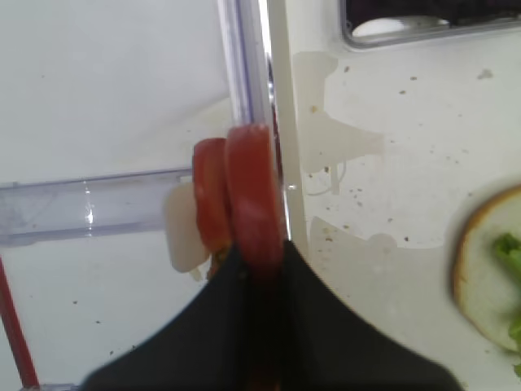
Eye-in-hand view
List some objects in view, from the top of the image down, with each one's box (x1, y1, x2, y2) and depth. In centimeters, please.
1. clear plastic container: [0, 0, 272, 391]; 21.6 cm
2. clear plastic container: [274, 0, 521, 391]; 20.6 cm
3. red stick: [0, 258, 40, 388]; 26.2 cm

